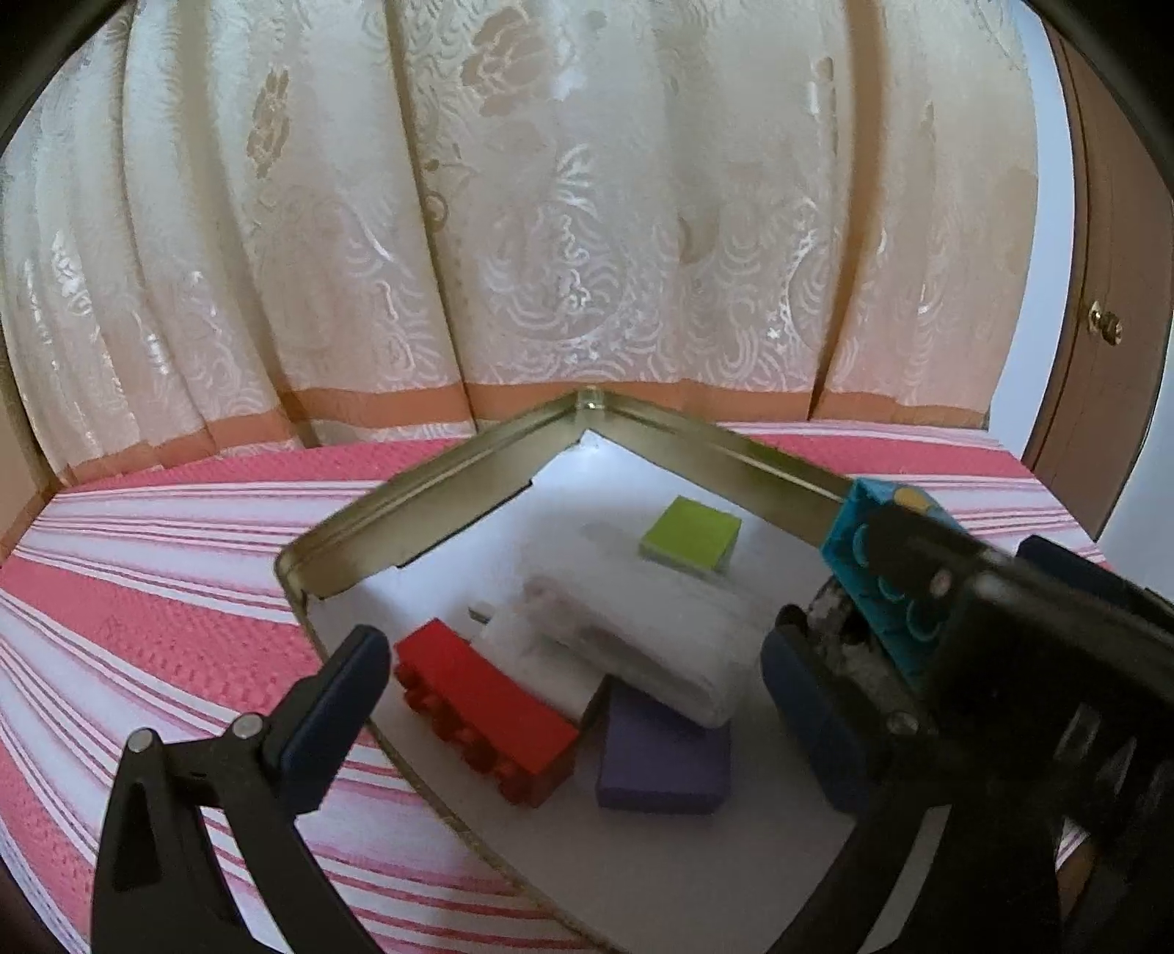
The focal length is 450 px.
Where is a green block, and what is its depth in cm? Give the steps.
Position in the image: (690, 533)
Opposite edges: (654, 523), (732, 552)
Size in the image = √((732 - 654)² + (552 - 523)²) = 83 px
Real size ≈ 3.4 cm
Depth = focal length × real size / size in the image = 450 × 3.4 / 83 = 18.4 cm
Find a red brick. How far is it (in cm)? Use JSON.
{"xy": [485, 712], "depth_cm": 11.6}
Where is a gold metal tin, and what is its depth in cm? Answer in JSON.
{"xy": [470, 470], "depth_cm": 21.9}
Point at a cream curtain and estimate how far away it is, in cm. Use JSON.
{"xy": [514, 221], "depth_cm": 23.5}
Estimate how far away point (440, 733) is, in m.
0.13
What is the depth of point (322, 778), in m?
0.07
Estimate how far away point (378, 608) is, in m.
0.18
